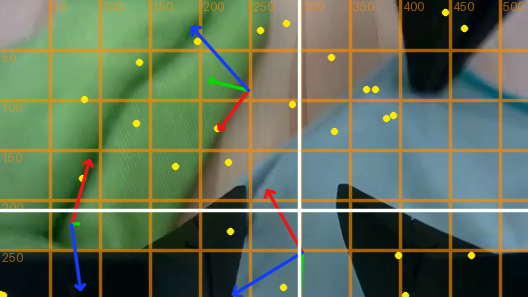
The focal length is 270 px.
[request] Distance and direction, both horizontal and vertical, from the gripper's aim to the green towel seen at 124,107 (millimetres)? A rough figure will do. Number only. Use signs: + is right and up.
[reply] [-80, 29]
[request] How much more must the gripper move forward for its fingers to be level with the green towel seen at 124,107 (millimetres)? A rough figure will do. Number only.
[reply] 33
